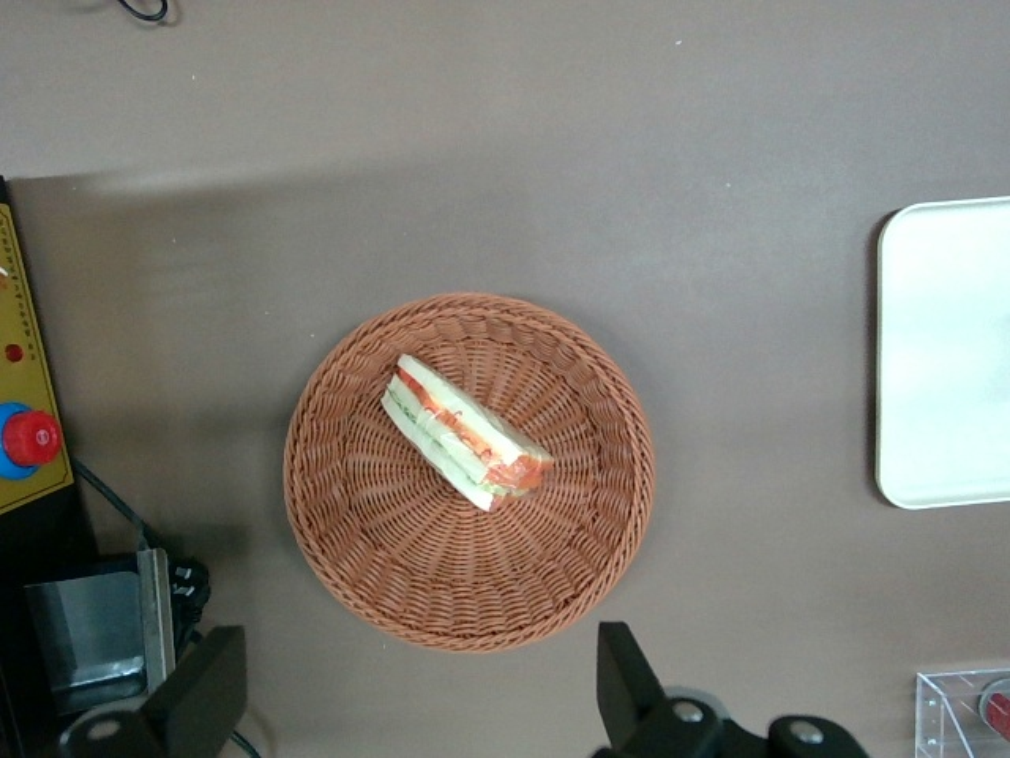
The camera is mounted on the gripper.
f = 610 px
The breadth of the basket is about 29 centimetres.
Seen from the camera, the sandwich lies at a depth of 43 centimetres.
